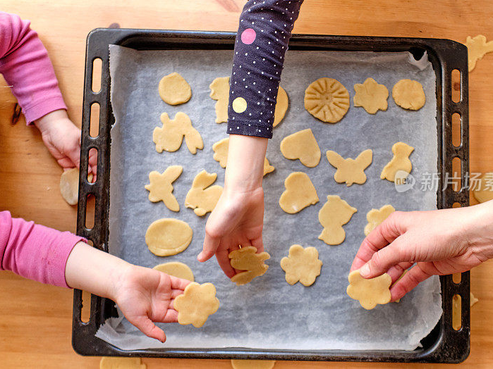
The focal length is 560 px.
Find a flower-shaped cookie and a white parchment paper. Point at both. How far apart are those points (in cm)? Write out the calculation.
Flower-shaped cookie: pixel (196, 304), depth ≈ 58.8 cm
White parchment paper: pixel (269, 291), depth ≈ 63.7 cm
Offset in the image plane ≈ 7.6 cm
Depth offset = 63.7 - 58.8 = 4.9 cm
Distance = √(offset in the image plane² + depth offset²) = √(7.6² + 4.9²) = 9.0 cm
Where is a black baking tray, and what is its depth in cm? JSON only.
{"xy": [207, 40], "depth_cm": 63.8}
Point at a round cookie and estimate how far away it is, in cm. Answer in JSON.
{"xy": [326, 100], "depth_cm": 65.4}
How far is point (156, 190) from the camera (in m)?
0.641
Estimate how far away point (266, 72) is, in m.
0.548
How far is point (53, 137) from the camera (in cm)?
65.5
